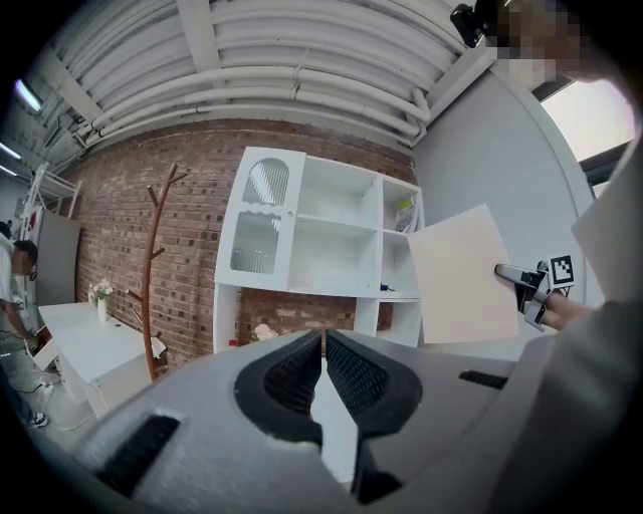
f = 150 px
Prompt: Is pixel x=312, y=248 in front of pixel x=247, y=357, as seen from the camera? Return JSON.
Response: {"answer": false}

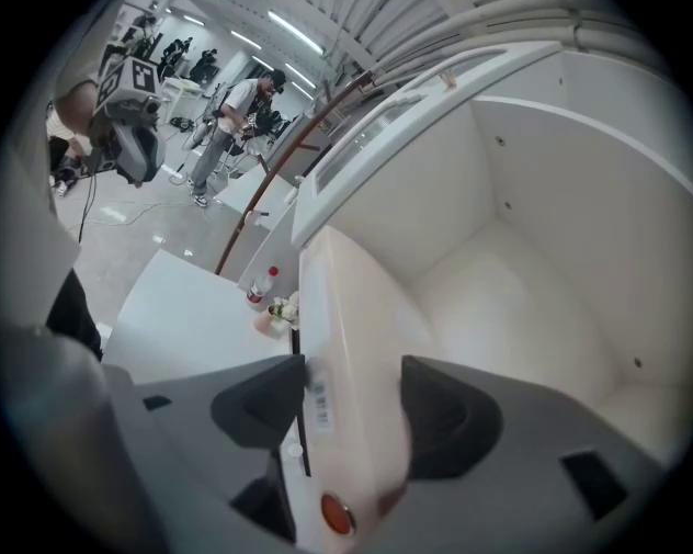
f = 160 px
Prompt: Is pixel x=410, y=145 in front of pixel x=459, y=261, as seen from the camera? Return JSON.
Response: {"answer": true}

